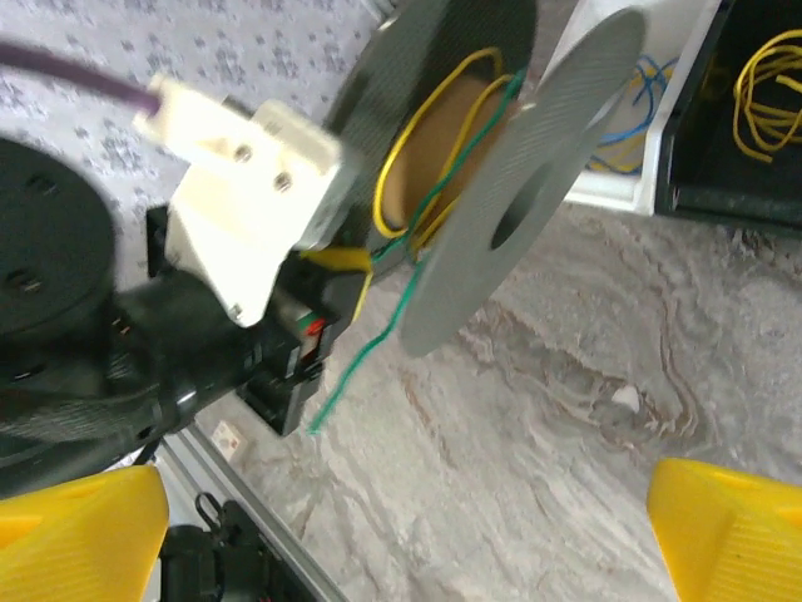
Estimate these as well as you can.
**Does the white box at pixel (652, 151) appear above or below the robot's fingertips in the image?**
In the image, the white box at pixel (652, 151) is above the robot's fingertips.

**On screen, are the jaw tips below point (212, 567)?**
No.

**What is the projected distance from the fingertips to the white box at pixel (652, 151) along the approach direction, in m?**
0.309 m from the fingertips.

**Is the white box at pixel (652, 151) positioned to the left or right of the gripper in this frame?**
Right!

